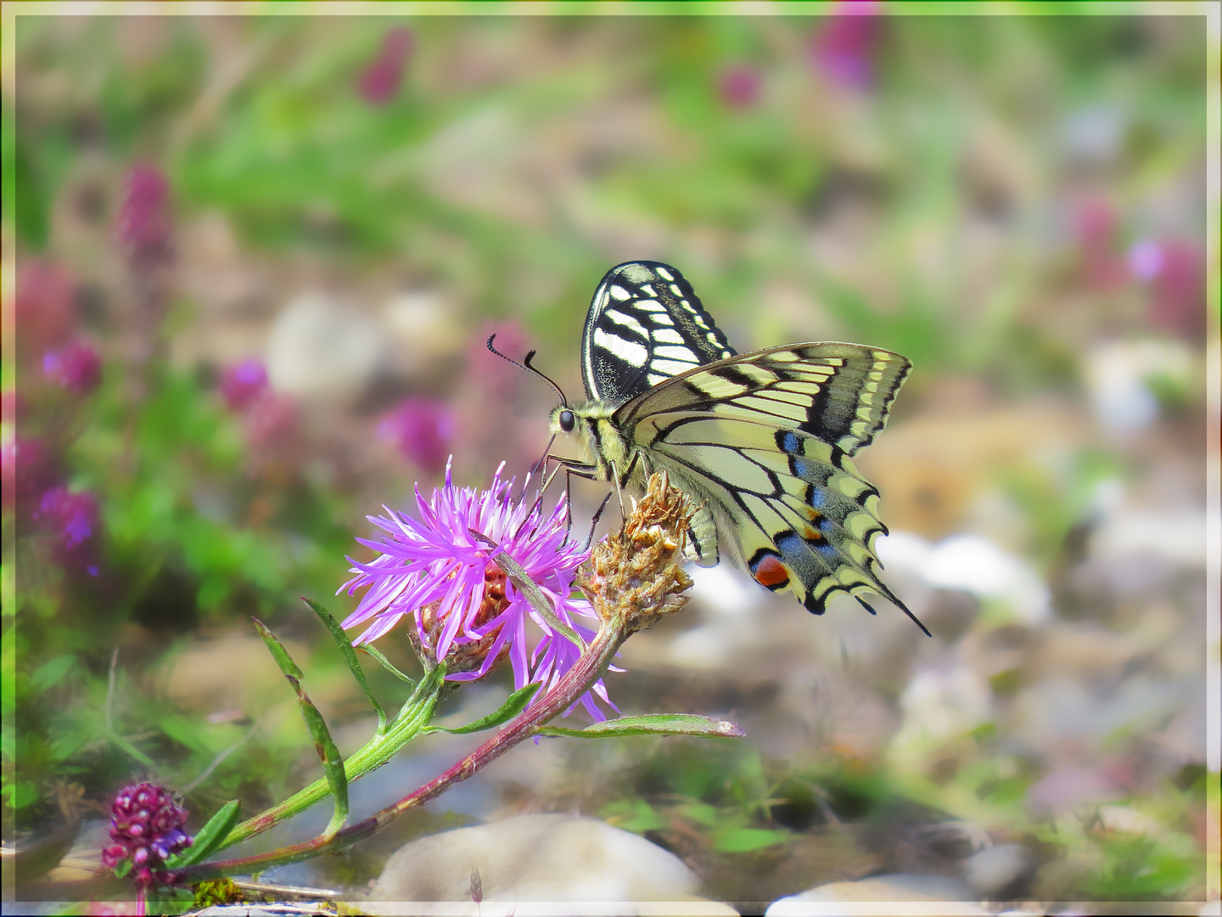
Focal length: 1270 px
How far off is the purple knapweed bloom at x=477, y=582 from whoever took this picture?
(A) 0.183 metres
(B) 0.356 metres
(A)
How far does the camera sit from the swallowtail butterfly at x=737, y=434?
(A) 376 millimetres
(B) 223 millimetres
(B)
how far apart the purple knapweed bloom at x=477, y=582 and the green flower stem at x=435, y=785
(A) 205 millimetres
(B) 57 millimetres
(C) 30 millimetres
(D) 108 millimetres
(C)
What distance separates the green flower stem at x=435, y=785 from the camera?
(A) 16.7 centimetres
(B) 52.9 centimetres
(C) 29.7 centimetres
(A)
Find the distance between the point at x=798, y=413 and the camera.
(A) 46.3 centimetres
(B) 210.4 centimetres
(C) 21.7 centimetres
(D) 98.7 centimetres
(C)
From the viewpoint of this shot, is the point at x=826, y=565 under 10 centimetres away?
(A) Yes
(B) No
(B)
